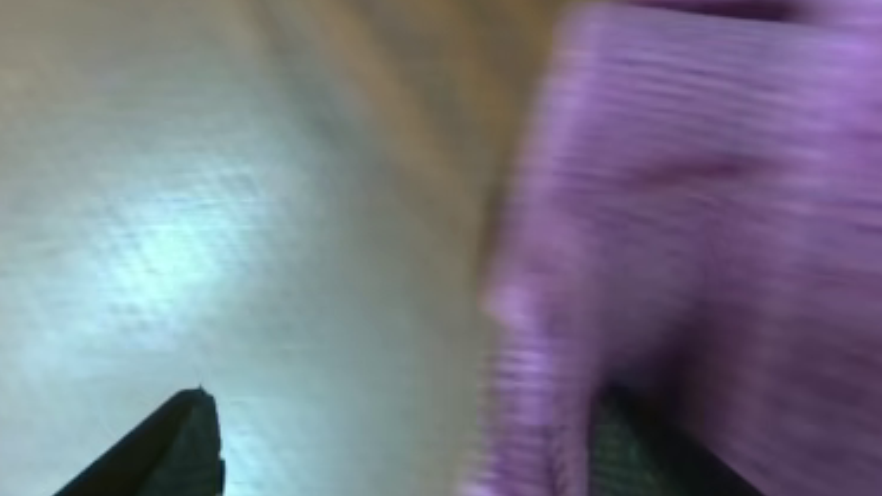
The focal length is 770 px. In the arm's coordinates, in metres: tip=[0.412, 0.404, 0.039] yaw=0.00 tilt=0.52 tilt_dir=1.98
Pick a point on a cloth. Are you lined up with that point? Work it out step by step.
Cloth: at (831, 248)
Where the gripper would land: (450, 369)
Error right in the image ≈ 0.061 m
Error up in the image ≈ 0.024 m
Image right, in the arm's axes = (cos(yaw), sin(yaw)) = (cos(0.00), sin(0.00)) = (1.000, 0.000)
Image up, in the arm's axes = (-sin(yaw), cos(yaw)) = (0.000, 1.000)
Move = error right × image right + error up × image up = 0.061 × (1.000, 0.000) + 0.024 × (0.000, 1.000) = (0.061, 0.024) m
Target = tip + move = (0.412, 0.404) + (0.061, 0.024) = (0.473, 0.428) m
Length of the move = √(0.061² + 0.024²) = 0.066 m
Lined up (within 0.02 m)? 0.066 ≥ 0.02, so no
